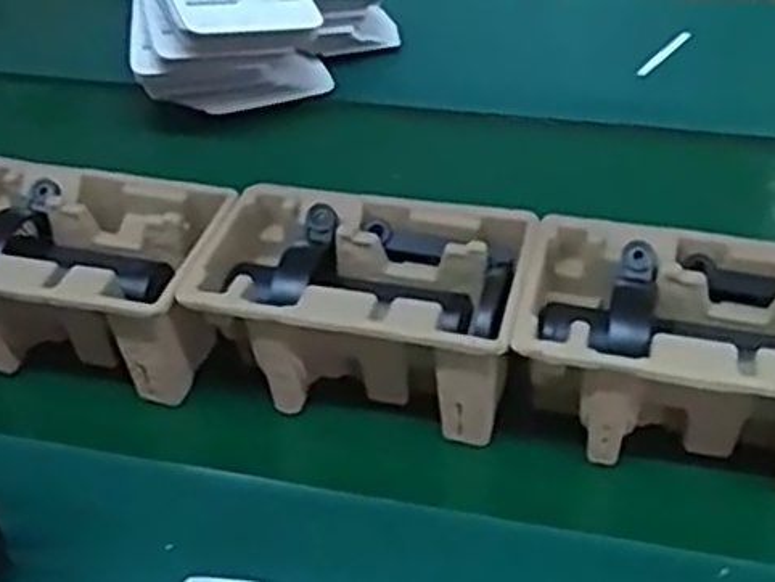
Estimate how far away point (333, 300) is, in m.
0.628
